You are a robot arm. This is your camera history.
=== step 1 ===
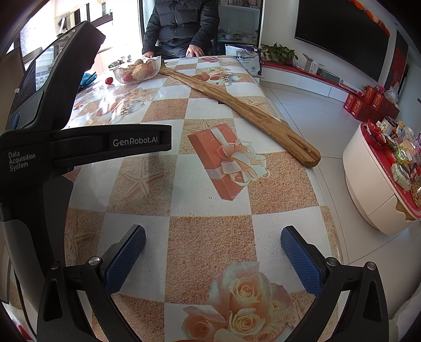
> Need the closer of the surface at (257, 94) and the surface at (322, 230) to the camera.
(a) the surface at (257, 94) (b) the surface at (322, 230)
b
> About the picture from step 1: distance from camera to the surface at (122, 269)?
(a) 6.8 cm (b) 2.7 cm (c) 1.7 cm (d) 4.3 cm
a
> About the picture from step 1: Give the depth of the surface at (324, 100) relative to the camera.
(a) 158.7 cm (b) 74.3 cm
a
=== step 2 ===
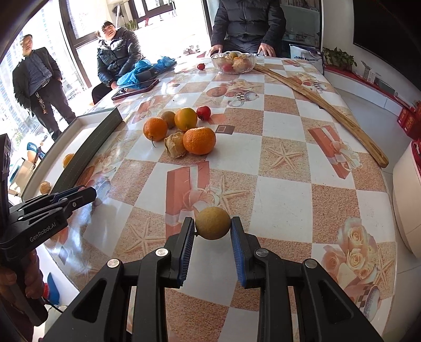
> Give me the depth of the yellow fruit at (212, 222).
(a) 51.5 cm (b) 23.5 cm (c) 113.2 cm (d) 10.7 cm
d
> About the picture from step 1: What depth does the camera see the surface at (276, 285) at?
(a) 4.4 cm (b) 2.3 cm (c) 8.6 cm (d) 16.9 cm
c
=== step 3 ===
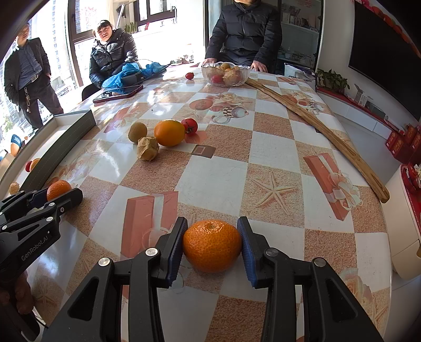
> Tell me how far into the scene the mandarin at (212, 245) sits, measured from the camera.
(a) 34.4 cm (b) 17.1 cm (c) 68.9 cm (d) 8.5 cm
d
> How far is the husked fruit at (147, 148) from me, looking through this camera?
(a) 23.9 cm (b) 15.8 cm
b
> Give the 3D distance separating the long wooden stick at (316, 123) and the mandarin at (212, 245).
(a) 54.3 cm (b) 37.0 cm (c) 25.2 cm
c
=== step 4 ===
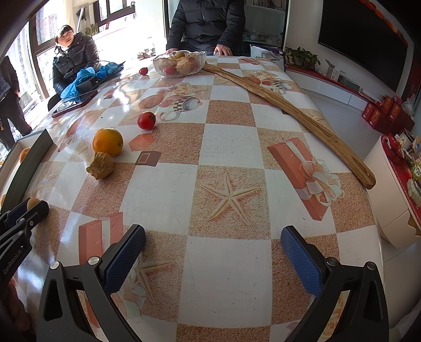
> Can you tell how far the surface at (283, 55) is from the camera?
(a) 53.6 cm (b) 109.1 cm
b
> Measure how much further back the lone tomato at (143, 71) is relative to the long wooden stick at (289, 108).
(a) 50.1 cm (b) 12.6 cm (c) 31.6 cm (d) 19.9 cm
b
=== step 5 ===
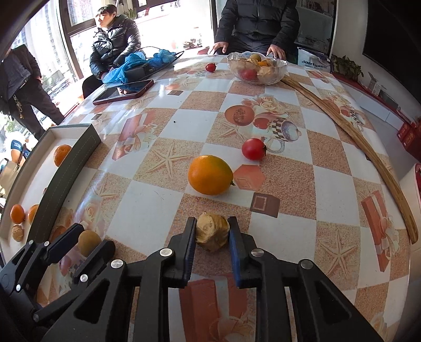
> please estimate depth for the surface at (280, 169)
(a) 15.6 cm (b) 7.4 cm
a
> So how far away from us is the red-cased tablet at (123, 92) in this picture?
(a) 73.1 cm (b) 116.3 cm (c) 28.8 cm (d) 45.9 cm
c
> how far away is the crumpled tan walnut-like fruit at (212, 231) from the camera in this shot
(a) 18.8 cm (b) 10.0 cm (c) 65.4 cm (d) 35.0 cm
b
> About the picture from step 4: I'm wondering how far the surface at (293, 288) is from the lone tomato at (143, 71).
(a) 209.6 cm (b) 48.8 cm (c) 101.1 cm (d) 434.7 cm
b
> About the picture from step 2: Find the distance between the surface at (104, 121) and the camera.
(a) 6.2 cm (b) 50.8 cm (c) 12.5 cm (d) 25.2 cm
d
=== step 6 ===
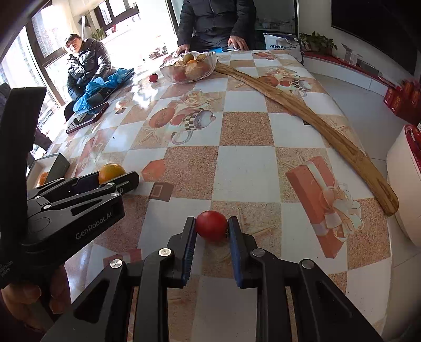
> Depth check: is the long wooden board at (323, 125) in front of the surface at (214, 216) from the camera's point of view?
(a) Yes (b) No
b
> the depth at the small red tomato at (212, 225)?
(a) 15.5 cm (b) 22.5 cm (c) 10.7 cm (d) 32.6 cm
c
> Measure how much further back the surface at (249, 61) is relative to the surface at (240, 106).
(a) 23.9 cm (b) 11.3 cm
b
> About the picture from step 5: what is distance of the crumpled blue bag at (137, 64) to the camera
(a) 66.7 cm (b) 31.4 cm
b
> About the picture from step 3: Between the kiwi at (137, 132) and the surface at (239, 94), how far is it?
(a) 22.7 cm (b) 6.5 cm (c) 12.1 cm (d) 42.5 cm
a
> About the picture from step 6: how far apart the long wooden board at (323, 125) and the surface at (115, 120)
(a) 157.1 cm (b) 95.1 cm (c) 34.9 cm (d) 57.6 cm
c
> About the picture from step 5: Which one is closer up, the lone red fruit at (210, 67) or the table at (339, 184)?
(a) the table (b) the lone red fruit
a
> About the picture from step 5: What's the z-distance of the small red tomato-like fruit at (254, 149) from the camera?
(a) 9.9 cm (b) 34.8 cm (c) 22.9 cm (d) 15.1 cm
d
